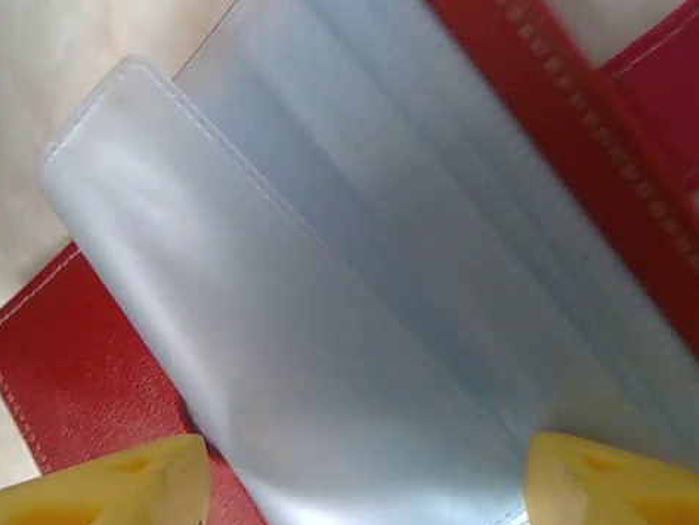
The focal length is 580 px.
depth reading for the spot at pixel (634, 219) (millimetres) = 80
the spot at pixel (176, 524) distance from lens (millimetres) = 82
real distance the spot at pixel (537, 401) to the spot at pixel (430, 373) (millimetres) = 17
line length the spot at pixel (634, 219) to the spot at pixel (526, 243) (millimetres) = 15
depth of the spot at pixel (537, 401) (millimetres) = 90
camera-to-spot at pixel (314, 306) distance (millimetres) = 99
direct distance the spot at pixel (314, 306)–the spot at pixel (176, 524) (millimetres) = 38
